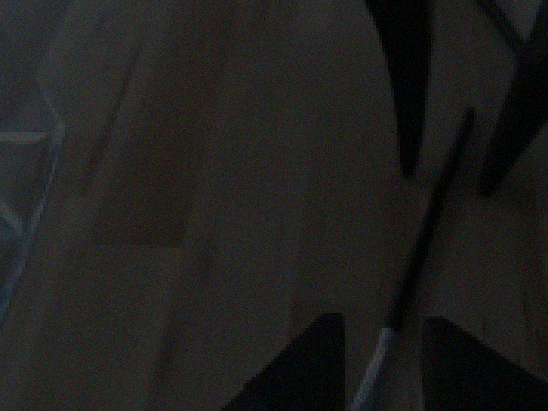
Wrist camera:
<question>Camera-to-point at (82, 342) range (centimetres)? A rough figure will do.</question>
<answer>21 centimeters</answer>
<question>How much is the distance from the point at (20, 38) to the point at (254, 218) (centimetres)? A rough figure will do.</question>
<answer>17 centimeters</answer>
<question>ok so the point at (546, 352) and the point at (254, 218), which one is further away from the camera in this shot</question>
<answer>The point at (254, 218)</answer>
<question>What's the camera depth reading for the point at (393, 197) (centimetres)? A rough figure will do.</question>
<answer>22 centimeters</answer>
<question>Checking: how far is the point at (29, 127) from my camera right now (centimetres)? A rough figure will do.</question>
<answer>27 centimeters</answer>
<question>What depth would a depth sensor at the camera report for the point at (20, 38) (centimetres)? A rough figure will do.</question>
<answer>31 centimeters</answer>
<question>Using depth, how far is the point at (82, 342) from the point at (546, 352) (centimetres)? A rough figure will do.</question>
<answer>16 centimeters</answer>
